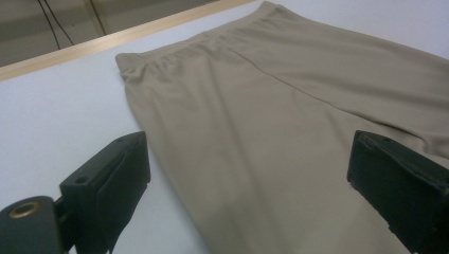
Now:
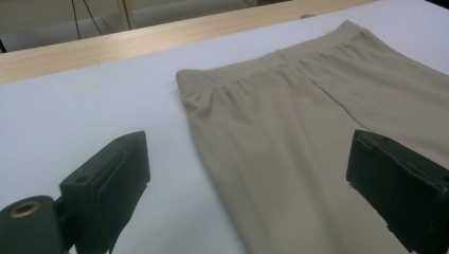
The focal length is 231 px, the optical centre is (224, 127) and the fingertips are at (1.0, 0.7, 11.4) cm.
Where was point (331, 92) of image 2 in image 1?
[244, 54]
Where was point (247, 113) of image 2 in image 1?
[171, 77]
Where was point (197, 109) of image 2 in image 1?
[129, 77]
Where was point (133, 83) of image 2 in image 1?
[85, 71]
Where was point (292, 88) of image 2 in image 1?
[212, 55]
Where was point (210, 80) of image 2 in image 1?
[143, 59]
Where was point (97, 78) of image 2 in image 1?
[58, 73]
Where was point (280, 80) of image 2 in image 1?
[201, 52]
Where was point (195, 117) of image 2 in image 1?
[129, 84]
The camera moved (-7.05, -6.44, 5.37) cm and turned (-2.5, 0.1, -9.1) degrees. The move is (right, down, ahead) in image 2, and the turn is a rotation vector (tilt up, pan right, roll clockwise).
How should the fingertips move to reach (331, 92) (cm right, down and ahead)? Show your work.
Same point in image 1: (244, 54)
Lens distortion: small
Without the rotation = (244, 54) rotated by (2.5, -0.1, 9.1) degrees = (256, 47)
Shift in x = 256 − 331 = -75 px
Pixels from centre = 256 − 224 = 32 px
Depth = (focal length × move right − pixels from centre × move ahead) ÷ shift = (231 × (-7.05) − 32 × 5.37) ÷ (-75) = (-1628.55 − 171.84) ÷ (-75) = -1800.39 ÷ (-75) = 24.0 cm
Right of the camera = (x − centre x) × depth ÷ focal length = (331 − 224) × 24.0 ÷ 231 = 11.1 cm
Down from the camera = (y − centre y) × depth ÷ focal length = (92 − 127) × 24.0 ÷ 231 = -3.6 cm
From the fingertips = (right, down, depth) − fingertips = (11.1, -3.6, 24.0) − (1.0, 0.7, 11.4) = (10.1, -4.3, 12.6) cm
Would the fingertips close on that exact spot? no
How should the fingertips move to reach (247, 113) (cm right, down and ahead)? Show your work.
Same point in image 1: (171, 77)
Lens distortion: small
Without the rotation = (171, 77) rotated by (2.5, -0.1, 9.1) degrees = (179, 58)
Shift in x = 179 − 247 = -68 px
Pixels from centre = 179 − 224 = -45 px
Depth = (focal length × move right − pixels from centre × move ahead) ÷ shift = (231 × (-7.05) − (-45) × 5.37) ÷ (-68) = (-1628.55 − (-241.65)) ÷ (-68) = -1386.9 ÷ (-68) = 20.4 cm
Right of the camera = (x − centre x) × depth ÷ focal length = (247 − 224) × 20.4 ÷ 231 = 2.0 cm
Down from the camera = (y − centre y) × depth ÷ focal length = (113 − 127) × 20.4 ÷ 231 = -1.2 cm
From the fingertips = (right, down, depth) − fingertips = (2.0, -1.2, 20.4) − (1.0, 0.7, 11.4) = (1.0, -1.9, 9.0) cm
Would the fingertips close on that exact spot? no
